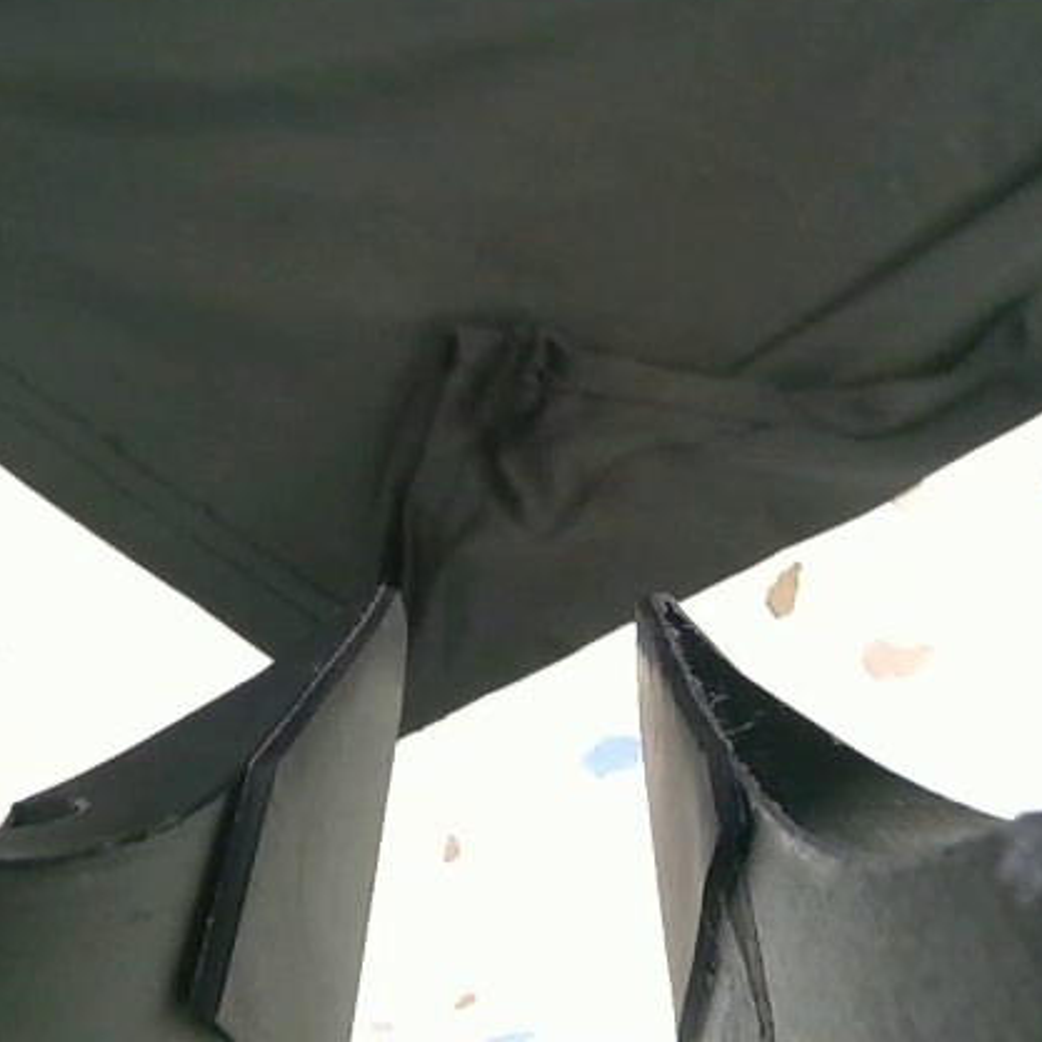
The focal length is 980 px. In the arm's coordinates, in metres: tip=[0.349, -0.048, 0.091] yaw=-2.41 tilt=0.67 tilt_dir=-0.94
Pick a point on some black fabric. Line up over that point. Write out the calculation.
Black fabric: pixel (513, 228)
Going straight down, the gripper lands at: (503, 493)
Offset right in the image ≈ 0.003 m
Offset up in the image ≈ 0.060 m
Image right, in the arm's axes = (cos(yaw), sin(yaw)) = (cos(-2.41), sin(-2.41)) = (-0.744, -0.668)
Image up, in the arm's axes = (-sin(yaw), cos(yaw)) = (0.668, -0.744)
Move = offset right × image right + offset up × image up = 0.003 × (-0.744, -0.668) + 0.060 × (0.668, -0.744) = (0.038, -0.047) m
New position = tip + move = (0.349, -0.048) + (0.038, -0.047) = (0.387, -0.095) m
Length of the move = √(0.038² + (-0.047)²) = 0.060 m
Lined up before the move (within 0.02 m)? 0.060 ≥ 0.02, so no
